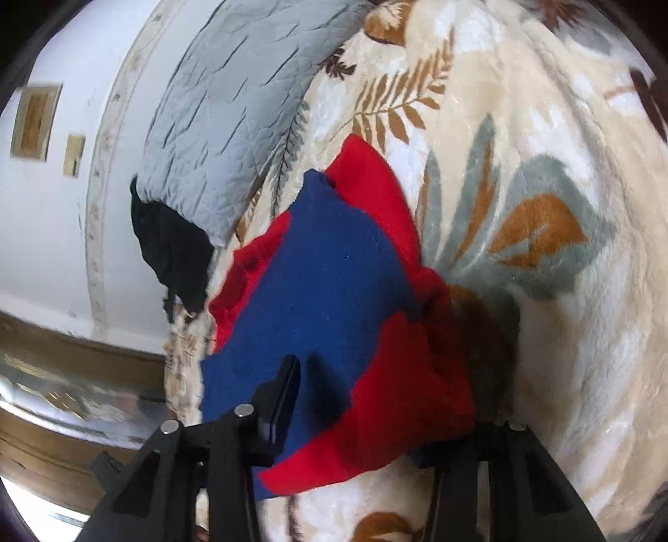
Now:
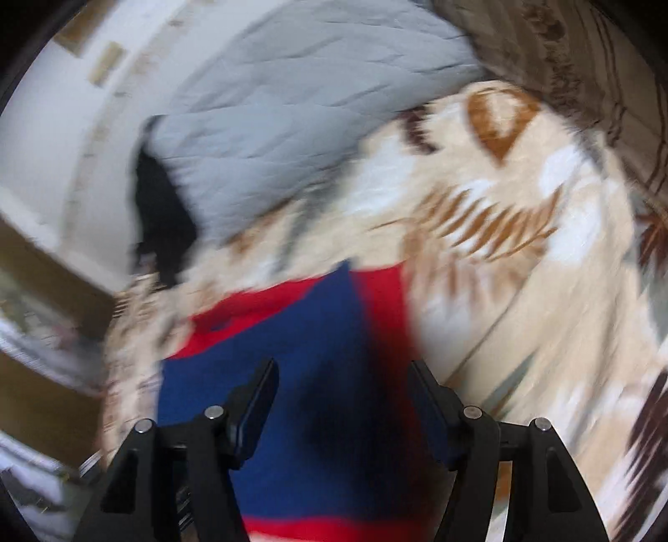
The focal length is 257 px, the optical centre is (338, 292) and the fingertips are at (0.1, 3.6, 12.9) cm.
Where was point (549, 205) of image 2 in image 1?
[449, 39]
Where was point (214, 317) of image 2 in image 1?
[230, 290]
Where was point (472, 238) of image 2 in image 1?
[401, 94]
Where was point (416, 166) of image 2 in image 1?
[346, 85]
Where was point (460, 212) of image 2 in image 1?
[387, 88]
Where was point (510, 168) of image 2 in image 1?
[411, 39]
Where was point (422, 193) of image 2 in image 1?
[356, 96]
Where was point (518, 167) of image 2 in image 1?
[416, 35]
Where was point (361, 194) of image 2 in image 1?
[316, 126]
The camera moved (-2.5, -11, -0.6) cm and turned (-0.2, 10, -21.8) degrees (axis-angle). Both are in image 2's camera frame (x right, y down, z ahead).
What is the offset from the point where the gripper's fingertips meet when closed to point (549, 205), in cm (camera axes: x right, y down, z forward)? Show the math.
In image 1: (449, 39)
Lens distortion: too large to triangulate
Depth by eye ≈ 15.6 cm
Right of the camera ≈ 18.3 cm
Down from the camera ≈ -7.6 cm
Offset = (right, down, depth) − fingertips = (18.3, -7.6, 15.6) − (0.1, 3.6, 12.9) = (18.2, -11.2, 2.7) cm
Between the fingers? no
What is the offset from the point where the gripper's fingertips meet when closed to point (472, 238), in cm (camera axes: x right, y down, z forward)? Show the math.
In image 1: (401, 94)
Lens distortion: too large to triangulate
Depth by eye ≈ 20.0 cm
Right of the camera ≈ 11.8 cm
Down from the camera ≈ -4.8 cm
Offset = (right, down, depth) − fingertips = (11.8, -4.8, 20.0) − (0.1, 3.6, 12.9) = (11.7, -8.4, 7.1) cm
Between the fingers? no
